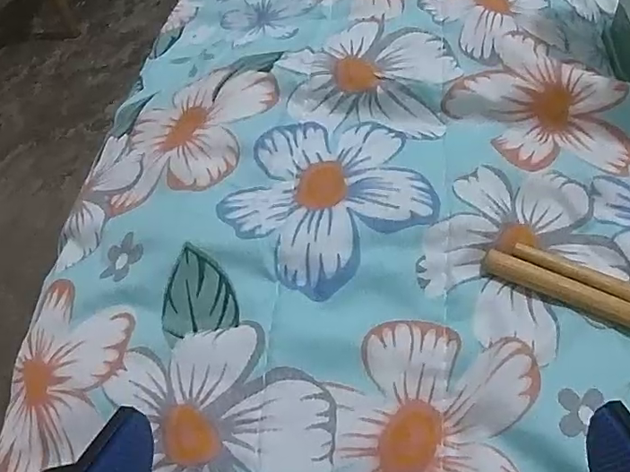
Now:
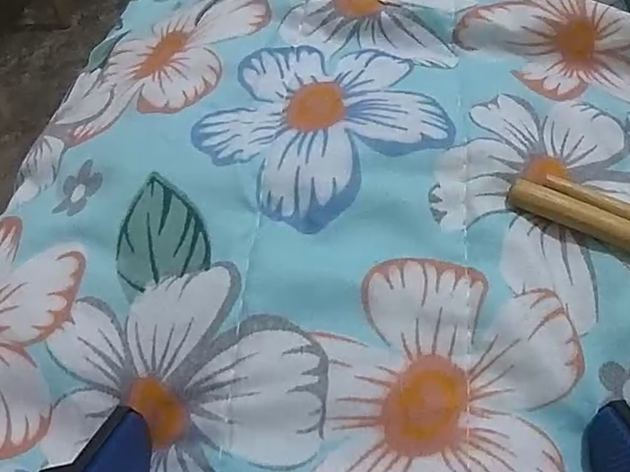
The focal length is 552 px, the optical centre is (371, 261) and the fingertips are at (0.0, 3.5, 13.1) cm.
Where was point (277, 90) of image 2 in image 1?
[288, 168]
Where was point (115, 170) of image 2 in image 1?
[153, 242]
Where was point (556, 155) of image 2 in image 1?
[526, 222]
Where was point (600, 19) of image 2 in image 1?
[575, 85]
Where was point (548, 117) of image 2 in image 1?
[521, 189]
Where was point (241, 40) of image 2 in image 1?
[254, 120]
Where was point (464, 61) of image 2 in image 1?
[451, 130]
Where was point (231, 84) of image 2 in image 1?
[249, 164]
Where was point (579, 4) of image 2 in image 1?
[556, 71]
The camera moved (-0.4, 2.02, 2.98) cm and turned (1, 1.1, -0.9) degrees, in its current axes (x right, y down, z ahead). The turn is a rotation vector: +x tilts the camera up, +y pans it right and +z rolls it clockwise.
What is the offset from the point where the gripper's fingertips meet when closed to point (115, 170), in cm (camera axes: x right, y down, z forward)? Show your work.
Same point in image 1: (153, 242)
Lens distortion: too large to triangulate
Depth by eye ≈ 13.6 cm
Right of the camera ≈ -6.9 cm
Down from the camera ≈ -2.4 cm
Offset = (right, down, depth) − fingertips = (-6.9, -2.4, 13.6) − (0.0, 3.5, 13.1) = (-6.9, -5.9, 0.5) cm
Between the fingers? no
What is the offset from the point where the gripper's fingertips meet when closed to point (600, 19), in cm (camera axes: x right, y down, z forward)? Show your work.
Same point in image 1: (575, 85)
Lens distortion: too large to triangulate
Depth by eye ≈ 16.2 cm
Right of the camera ≈ 7.7 cm
Down from the camera ≈ -8.2 cm
Offset = (right, down, depth) − fingertips = (7.7, -8.2, 16.2) − (0.0, 3.5, 13.1) = (7.7, -11.7, 3.1) cm
Between the fingers? no
